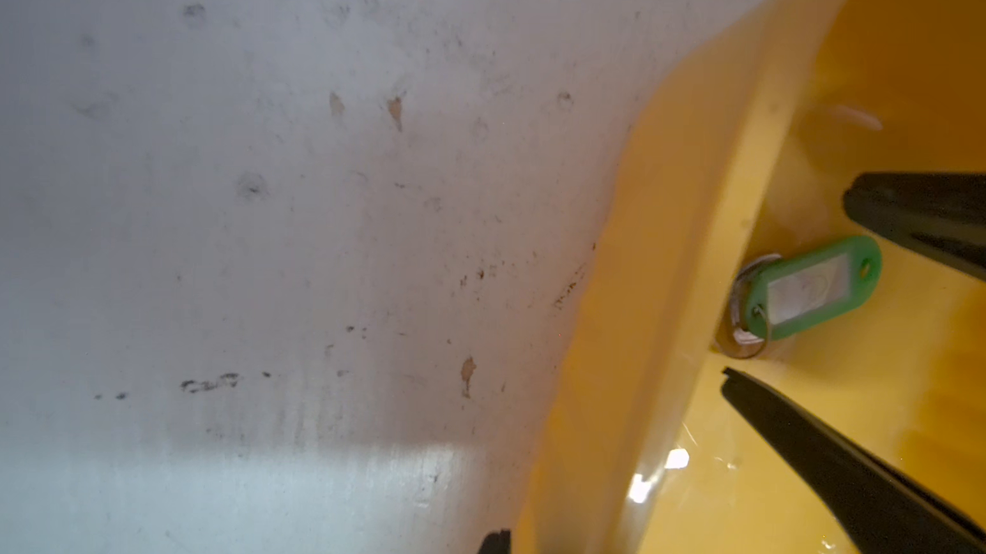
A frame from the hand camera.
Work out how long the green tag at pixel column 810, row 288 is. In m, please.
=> ~0.044 m.
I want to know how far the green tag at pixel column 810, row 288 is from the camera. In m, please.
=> ~0.122 m.
